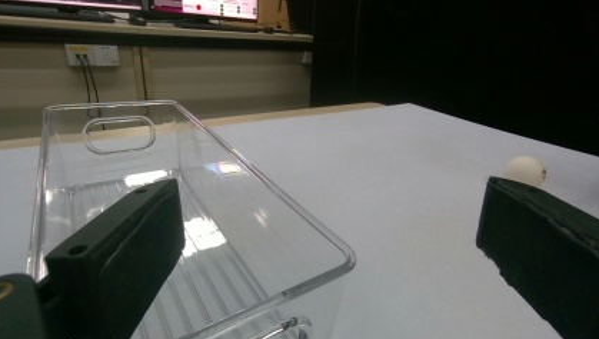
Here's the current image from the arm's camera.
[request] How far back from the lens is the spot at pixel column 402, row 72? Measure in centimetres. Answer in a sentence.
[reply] The distance from the camera to the spot at pixel column 402, row 72 is 126.1cm.
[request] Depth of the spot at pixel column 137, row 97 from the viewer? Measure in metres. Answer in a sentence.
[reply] The range from the camera to the spot at pixel column 137, row 97 is 1.405m.
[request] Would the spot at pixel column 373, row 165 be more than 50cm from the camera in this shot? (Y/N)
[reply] N
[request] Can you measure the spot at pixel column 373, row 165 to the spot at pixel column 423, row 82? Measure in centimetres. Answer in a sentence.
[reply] The distance of the spot at pixel column 373, row 165 from the spot at pixel column 423, row 82 is about 93.8cm.
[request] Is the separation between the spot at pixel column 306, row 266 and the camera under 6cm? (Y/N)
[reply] N
